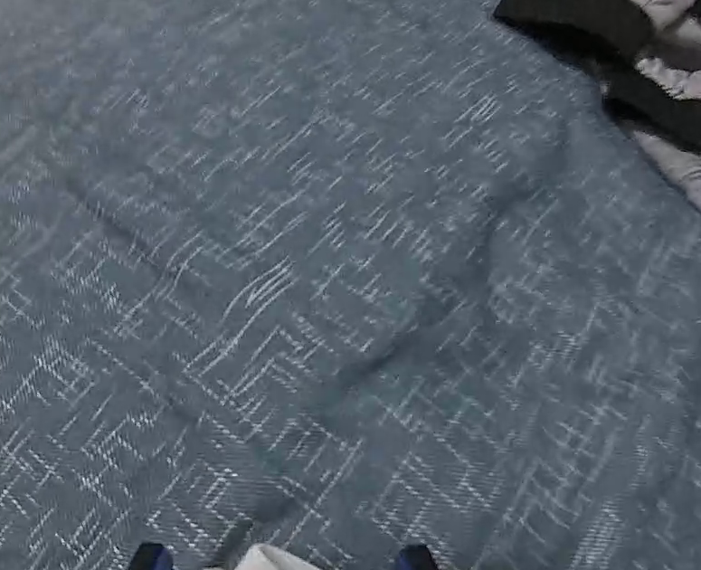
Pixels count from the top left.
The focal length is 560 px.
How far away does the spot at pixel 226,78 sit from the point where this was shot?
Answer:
It's about 0.233 m away.
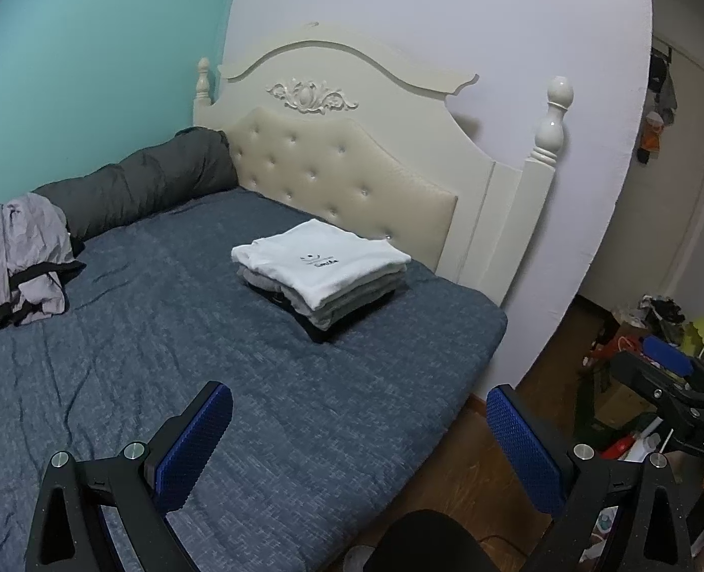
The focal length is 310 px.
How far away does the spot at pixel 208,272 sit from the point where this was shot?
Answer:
It's about 0.717 m away.
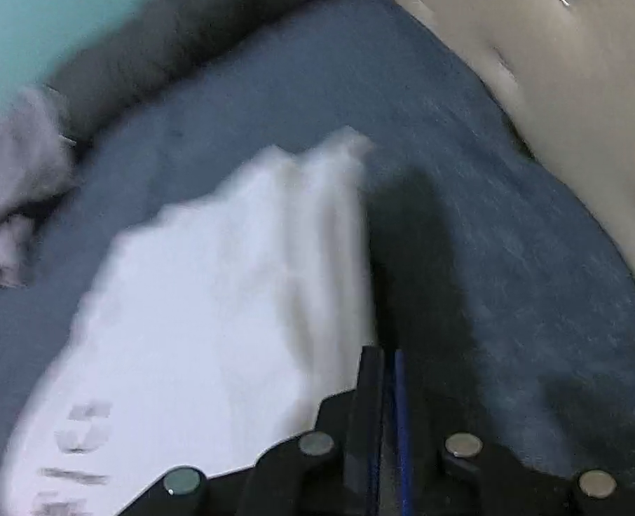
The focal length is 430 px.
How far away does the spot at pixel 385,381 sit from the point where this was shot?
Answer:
It's about 0.106 m away.
